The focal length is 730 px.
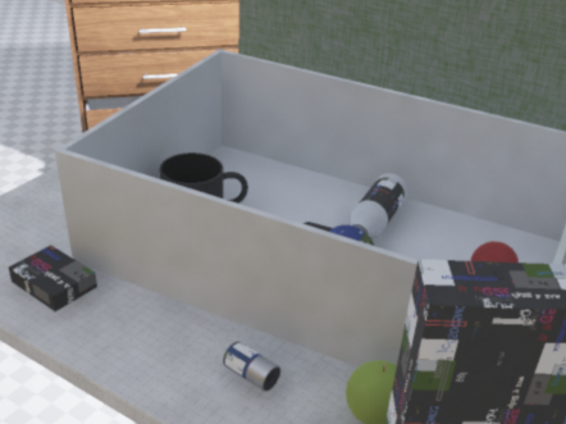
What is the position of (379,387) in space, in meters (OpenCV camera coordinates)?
(0.100, 0.182, 0.749)

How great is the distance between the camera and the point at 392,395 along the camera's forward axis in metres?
0.630

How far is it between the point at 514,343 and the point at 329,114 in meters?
0.697

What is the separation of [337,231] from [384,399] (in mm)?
281

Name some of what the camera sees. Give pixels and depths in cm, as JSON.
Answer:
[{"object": "bottle", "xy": [379, 204], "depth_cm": 106.7}, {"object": "battery", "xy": [251, 365], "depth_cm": 81.3}, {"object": "box", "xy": [53, 277], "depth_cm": 93.5}]

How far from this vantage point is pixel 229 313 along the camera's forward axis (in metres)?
0.916

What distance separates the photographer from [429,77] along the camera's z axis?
1346 mm

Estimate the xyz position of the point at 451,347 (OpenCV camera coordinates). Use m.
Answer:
(0.124, 0.100, 0.533)

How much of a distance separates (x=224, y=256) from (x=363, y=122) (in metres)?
0.393

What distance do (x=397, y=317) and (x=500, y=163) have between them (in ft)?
1.287

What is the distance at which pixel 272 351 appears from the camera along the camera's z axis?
0.876 meters

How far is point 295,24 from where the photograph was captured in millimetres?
1462

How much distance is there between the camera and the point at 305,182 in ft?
3.965

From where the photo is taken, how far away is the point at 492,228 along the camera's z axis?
111.9 cm

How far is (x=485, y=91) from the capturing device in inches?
51.06
